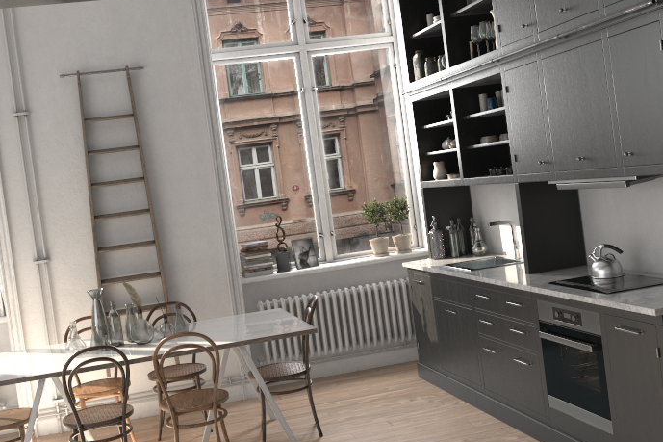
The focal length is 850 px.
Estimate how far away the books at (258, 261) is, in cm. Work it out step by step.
Edges: (242, 263), (273, 261)
Real size ~ 26.6 cm
Apparent size = sqrt((273 - 242)**2 + (263 - 261)**2) = 31 px
Distance from the camera = focal length * real size / apparent size = 850 * 26.6 / 31 = 729.4 cm
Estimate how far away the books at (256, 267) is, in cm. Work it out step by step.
Edges: (243, 269), (273, 266)
Real size ~ 26.2 cm
Apparent size = sqrt((273 - 243)**2 + (269 - 266)**2) = 30 px
Distance from the camera = focal length * real size / apparent size = 850 * 26.2 / 30 = 742.3 cm
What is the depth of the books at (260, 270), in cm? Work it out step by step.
Edges: (242, 272), (273, 270)
Real size ~ 26.8 cm
Apparent size = sqrt((273 - 242)**2 + (272 - 270)**2) = 31 px
Distance from the camera = focal length * real size / apparent size = 850 * 26.8 / 31 = 734.8 cm
